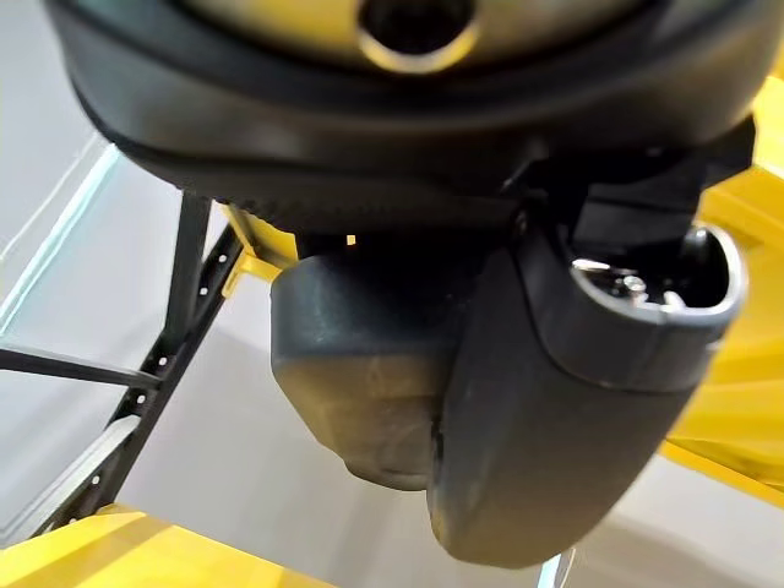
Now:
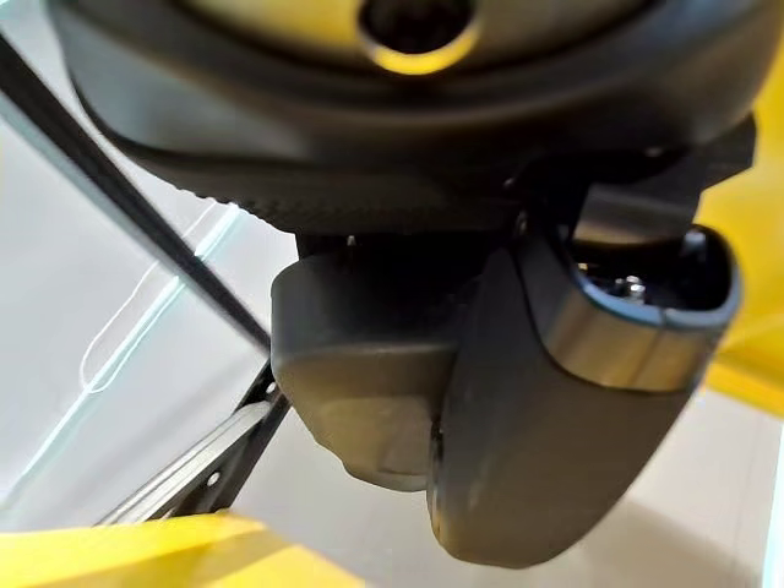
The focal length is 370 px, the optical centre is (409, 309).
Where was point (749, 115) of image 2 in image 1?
on the gripper
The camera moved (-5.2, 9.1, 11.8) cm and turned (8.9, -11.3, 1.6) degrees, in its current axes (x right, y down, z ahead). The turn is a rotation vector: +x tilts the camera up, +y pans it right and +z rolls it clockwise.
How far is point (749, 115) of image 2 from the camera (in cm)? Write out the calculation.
Match in image 1: it moves with the camera, so can't triangulate
Estimated depth ≈ 5.3 cm
